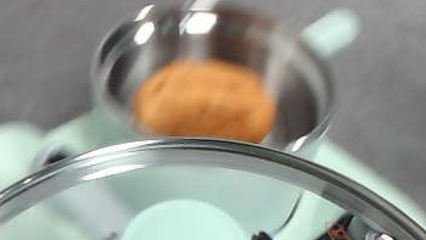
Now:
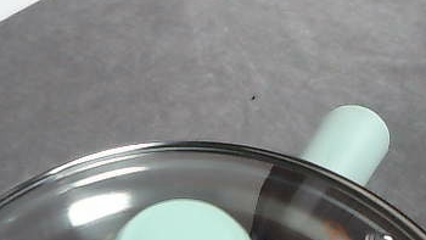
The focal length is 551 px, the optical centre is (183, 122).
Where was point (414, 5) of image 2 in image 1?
out of view
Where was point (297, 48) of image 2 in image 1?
out of view
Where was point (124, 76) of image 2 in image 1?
out of view
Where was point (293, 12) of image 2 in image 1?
out of view
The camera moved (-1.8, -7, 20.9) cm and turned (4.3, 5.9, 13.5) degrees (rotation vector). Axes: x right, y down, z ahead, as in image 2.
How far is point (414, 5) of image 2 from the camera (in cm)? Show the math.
In image 1: out of view, so can't triangulate
Depth ≈ 58.3 cm
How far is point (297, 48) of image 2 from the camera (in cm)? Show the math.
In image 1: out of view, so can't triangulate
Depth ≈ 52.5 cm
